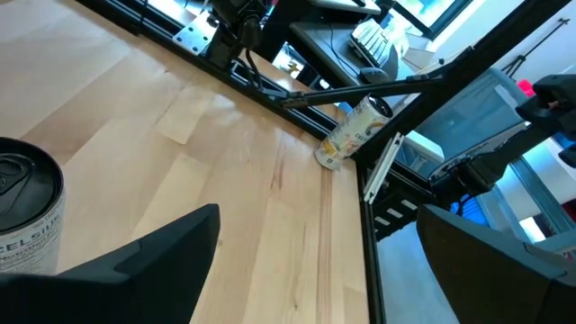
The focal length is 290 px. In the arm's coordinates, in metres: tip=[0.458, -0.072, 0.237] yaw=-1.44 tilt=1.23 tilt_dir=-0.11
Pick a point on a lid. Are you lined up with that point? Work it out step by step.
Lid: pixel (31, 175)
Going straight down, the gripper lands: below the picture
Offset right in the picture ≈ -0.108 m
Offset up in the picture ≈ 0.035 m
Picture right, in the arm's axes = (cos(yaw), sin(yaw)) = (cos(-1.44), sin(-1.44)) = (0.130, -0.991)
Picture up, in the arm's axes = (-sin(yaw), cos(yaw)) = (0.991, 0.130)
Move = offset right × picture right + offset up × picture up = -0.108 × (0.130, -0.991) + 0.035 × (0.991, 0.130) = (0.021, 0.112) m
New position = tip + move = (0.458, -0.072) + (0.021, 0.112) = (0.479, 0.040) m
Length of the move = √(0.021² + 0.112²) = 0.114 m
Lined up (within 0.02 m)? 0.114 ≥ 0.02, so no
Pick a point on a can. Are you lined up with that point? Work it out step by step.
Can: pixel (371, 115)
Going straight down, the gripper lands: below the picture
Offset right in the picture ≈ 0.200 m
Offset up in the picture ≈ 0.332 m
Picture right, in the arm's axes = (cos(yaw), sin(yaw)) = (cos(-1.44), sin(-1.44)) = (0.130, -0.991)
Picture up, in the arm's axes = (-sin(yaw), cos(yaw)) = (0.991, 0.130)
Move = offset right × picture right + offset up × picture up = 0.200 × (0.130, -0.991) + 0.332 × (0.991, 0.130) = (0.355, -0.155) m
New position = tip + move = (0.458, -0.072) + (0.355, -0.155) = (0.813, -0.227) m
Length of the move = √(0.355² + (-0.155)²) = 0.387 m
Lined up (within 0.02 m)? 0.387 ≥ 0.02, so no
